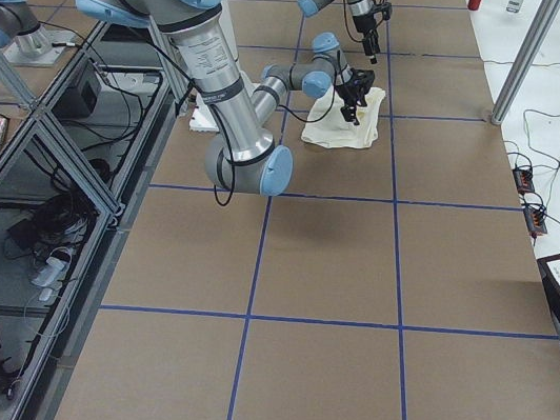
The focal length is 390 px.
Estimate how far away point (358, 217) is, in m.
1.202
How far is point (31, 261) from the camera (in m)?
1.901
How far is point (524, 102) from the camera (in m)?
1.675
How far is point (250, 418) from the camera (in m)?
0.889
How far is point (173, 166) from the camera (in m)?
1.315
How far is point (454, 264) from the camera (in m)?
1.115
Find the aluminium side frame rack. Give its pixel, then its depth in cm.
(64, 170), 177.7 cm
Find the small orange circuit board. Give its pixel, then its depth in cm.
(523, 178), 137.9 cm
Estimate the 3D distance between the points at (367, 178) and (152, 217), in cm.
69.5
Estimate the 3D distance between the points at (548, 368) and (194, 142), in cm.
126.5
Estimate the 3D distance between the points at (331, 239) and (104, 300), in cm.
64.1
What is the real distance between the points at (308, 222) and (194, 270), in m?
0.359
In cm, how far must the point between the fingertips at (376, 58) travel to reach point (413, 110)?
23.9
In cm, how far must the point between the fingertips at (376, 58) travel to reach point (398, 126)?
26.7
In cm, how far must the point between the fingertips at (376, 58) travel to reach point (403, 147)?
35.9
